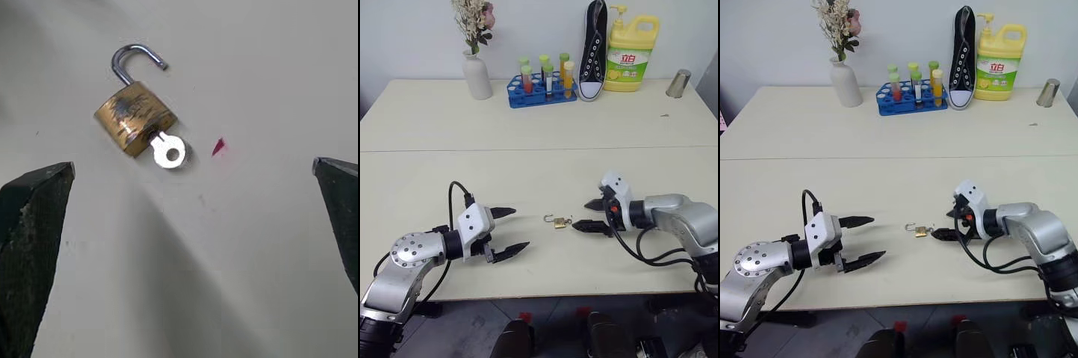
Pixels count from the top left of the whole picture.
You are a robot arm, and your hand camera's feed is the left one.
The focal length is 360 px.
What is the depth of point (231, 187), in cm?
12.7
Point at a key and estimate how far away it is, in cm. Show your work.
Pixel: (169, 151)
Opposite edges: (162, 168), (173, 136)
Size in the image = √((173 − 162)² + (168 − 136)²) = 34 px
Physical size ≈ 1.3 cm
Depth = focal length × physical size ÷ size in the image = 360 × 1.3 ÷ 34 = 13.8 cm
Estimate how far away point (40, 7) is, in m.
0.202
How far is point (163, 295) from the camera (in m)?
0.120
